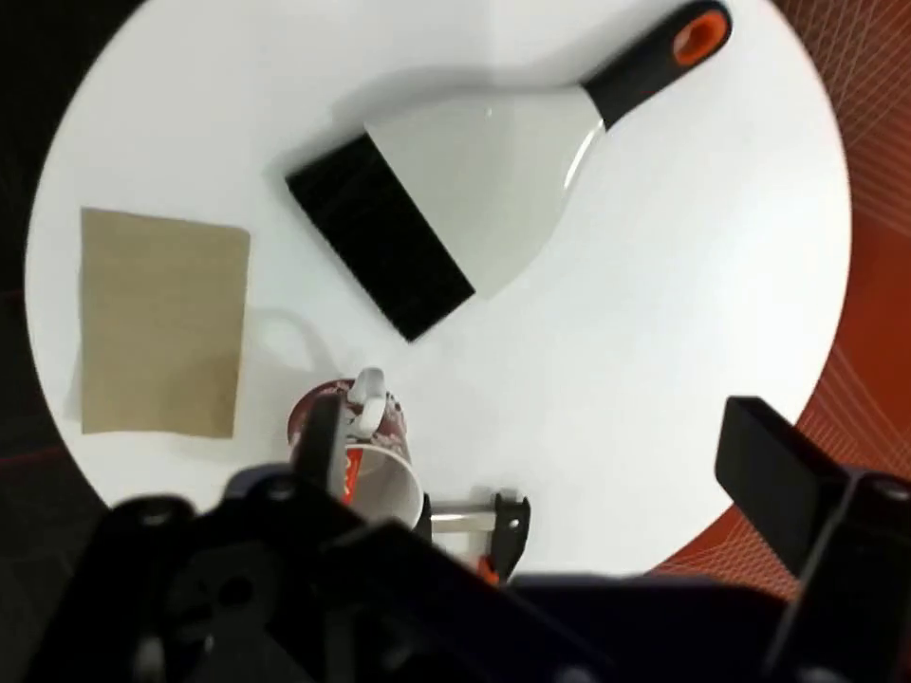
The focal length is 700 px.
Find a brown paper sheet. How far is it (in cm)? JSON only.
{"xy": [162, 267], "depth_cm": 46.6}
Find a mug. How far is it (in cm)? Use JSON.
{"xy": [381, 487], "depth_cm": 52.1}
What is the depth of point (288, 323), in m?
0.49
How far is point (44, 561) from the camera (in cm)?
149.6
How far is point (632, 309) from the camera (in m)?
0.52
